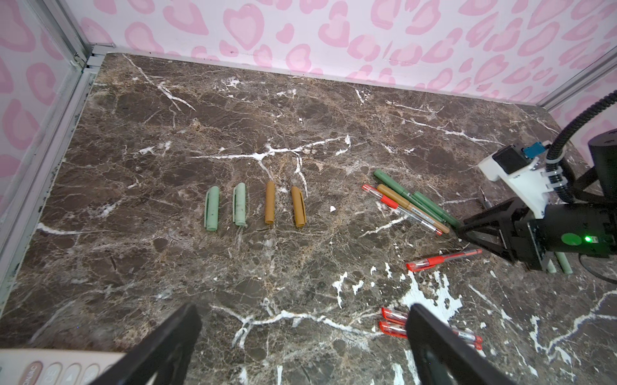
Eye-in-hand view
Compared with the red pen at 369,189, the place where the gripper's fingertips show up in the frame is lower.
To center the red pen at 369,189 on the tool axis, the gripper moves 115 mm right and 73 mm down.
